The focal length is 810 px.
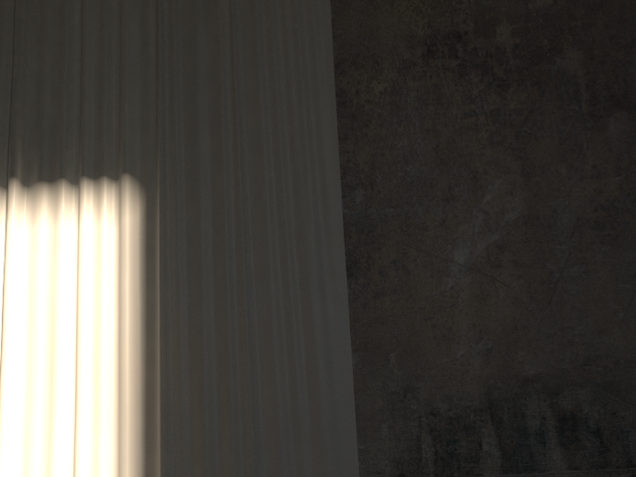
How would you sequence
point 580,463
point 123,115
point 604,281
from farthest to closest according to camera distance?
point 123,115 > point 604,281 > point 580,463

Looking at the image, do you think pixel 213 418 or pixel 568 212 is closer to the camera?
pixel 213 418

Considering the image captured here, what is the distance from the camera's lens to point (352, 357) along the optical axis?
22.4 ft

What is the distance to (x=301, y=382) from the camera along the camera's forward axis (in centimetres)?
662

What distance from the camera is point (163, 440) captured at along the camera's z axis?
21.1 ft

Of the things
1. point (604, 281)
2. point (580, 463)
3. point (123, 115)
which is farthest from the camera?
point (123, 115)

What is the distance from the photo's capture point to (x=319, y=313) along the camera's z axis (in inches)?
268

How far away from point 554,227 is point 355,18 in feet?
8.98

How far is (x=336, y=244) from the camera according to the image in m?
7.03

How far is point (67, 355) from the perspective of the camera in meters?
6.86

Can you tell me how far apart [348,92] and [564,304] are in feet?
9.03

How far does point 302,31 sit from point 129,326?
316 centimetres

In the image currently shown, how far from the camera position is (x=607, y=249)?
7.02 metres

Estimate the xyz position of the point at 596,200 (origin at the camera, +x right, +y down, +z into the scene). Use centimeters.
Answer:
(244, -32, 718)

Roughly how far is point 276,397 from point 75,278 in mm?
2112

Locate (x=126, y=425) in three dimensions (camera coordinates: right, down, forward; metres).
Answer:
(-1.60, 1.55, 6.54)

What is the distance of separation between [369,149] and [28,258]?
10.6 ft

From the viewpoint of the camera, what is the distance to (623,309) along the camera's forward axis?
22.4 ft

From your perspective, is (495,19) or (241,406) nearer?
(241,406)

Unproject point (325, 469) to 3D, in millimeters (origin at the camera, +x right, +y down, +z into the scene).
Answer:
(64, 1864, 6370)

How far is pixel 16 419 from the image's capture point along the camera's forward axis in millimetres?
6685

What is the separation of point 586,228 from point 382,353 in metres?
2.09
